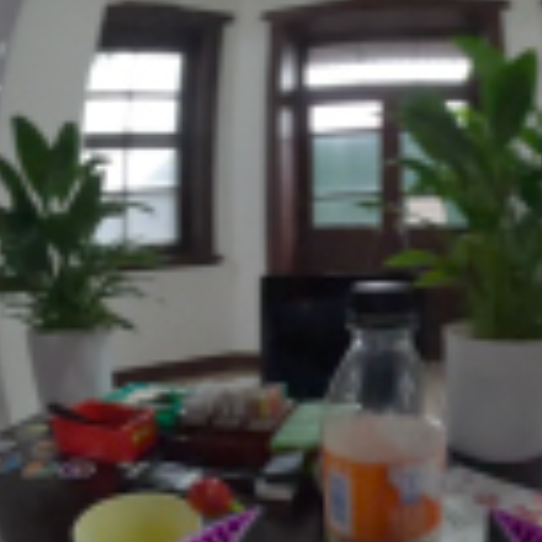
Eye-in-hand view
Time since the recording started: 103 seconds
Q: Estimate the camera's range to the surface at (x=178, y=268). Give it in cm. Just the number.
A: 320.8
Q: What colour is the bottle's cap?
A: The bottle's cap is black.
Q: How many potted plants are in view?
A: Two
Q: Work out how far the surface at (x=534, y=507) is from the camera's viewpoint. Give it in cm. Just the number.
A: 37.1
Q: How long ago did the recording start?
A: 103 seconds
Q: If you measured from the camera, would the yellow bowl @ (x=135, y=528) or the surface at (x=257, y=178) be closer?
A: yellow bowl @ (x=135, y=528)
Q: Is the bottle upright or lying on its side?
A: Upright
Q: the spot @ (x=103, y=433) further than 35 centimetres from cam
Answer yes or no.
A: Yes.
